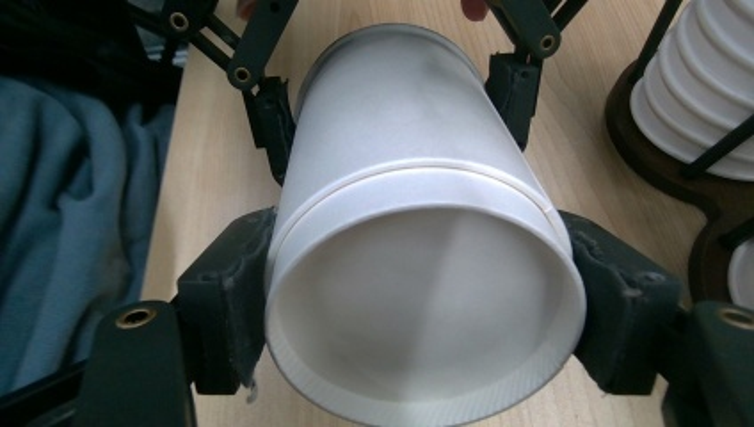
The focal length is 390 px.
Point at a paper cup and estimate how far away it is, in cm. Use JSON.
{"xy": [425, 292], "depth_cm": 7.7}
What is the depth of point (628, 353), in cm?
6.8
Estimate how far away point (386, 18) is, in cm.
28.0
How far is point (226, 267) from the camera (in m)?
0.07
